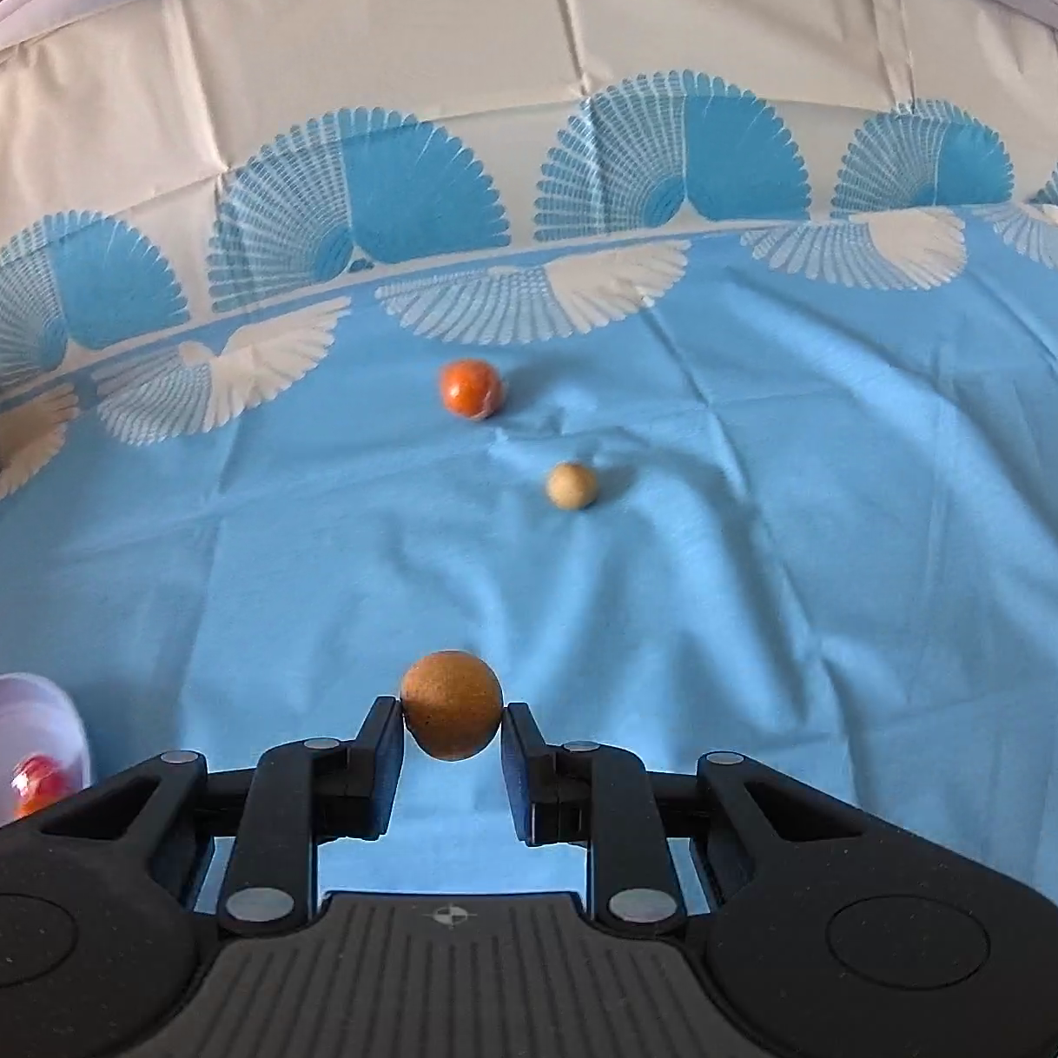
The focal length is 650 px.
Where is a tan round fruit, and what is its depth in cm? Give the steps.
Location: (451, 693)
Edges: (443, 652), (462, 759)
Span in the image = sqrt((462 - 443)^2 + (759 - 652)^2) = 109 px
Real span: about 2.3 cm
Depth = focal length * real span / span in the image = 650 * 2.3 / 109 = 13.7 cm
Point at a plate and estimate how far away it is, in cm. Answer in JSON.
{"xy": [3, 720], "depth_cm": 32.3}
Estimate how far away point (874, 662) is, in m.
0.236
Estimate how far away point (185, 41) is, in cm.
39.1
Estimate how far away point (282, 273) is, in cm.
53.4
